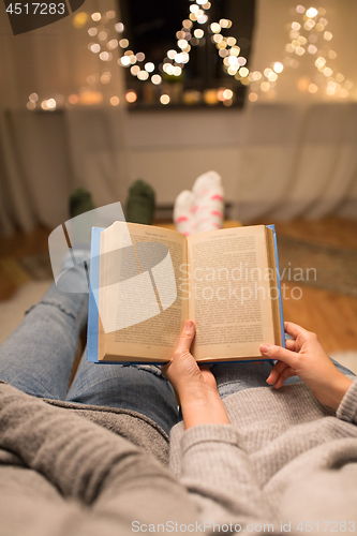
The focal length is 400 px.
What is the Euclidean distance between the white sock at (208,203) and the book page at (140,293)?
Approx. 543 millimetres.
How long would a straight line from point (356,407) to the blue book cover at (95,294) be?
Approx. 387 millimetres.
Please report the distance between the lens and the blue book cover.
Approx. 601 millimetres.
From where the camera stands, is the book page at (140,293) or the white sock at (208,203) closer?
The book page.
